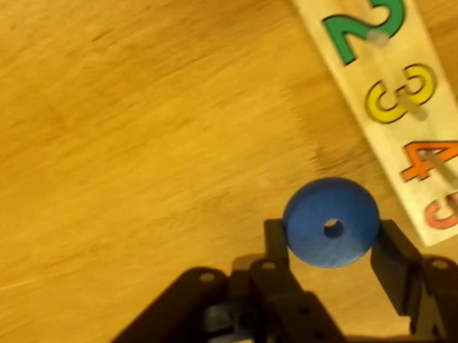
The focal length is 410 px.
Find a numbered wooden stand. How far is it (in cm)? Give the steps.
Pixel: (340, 20)
Opposite edges: (361, 125), (446, 80)
Size in pixels = sqrt((446 - 361)^2 + (125 - 80)^2) = 96 px
Real size ≈ 5.3 cm
Depth = focal length * real size / size in pixels = 410 * 5.3 / 96 = 22.6 cm
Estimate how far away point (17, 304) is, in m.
0.310
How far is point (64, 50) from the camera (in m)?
0.226
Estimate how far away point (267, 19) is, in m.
0.220
